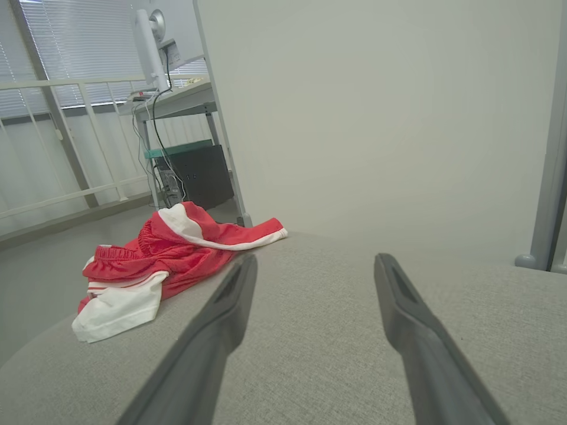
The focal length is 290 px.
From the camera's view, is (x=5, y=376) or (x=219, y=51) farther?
(x=219, y=51)

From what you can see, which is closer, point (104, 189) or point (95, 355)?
point (95, 355)

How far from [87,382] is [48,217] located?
301.0cm

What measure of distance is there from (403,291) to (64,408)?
0.355 meters

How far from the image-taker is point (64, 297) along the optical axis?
1.643 meters

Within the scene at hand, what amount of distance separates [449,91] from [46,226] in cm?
317.1

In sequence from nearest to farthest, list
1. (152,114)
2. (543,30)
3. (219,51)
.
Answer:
1. (543,30)
2. (219,51)
3. (152,114)

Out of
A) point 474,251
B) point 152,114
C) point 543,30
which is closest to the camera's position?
point 543,30

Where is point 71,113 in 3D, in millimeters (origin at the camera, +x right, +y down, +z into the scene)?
(-1817, -846, 2717)

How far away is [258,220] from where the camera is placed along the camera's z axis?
3.906ft

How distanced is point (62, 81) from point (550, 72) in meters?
3.252

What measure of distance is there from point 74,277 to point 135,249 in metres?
1.782

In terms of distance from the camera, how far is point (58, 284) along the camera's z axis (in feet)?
5.914

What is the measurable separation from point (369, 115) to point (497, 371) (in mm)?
647

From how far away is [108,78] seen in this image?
2858 millimetres

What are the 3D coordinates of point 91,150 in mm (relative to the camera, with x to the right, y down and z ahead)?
(-1743, -560, 2850)

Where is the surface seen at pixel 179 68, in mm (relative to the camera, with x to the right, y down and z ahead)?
(-539, -751, 1642)

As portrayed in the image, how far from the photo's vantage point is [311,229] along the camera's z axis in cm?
99.7

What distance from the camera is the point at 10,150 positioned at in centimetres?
247.3

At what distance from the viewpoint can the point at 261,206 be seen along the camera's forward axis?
1.151 m

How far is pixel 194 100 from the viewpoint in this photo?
1.398 m

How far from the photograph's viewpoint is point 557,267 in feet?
1.707

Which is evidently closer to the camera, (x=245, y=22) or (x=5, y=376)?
(x=5, y=376)
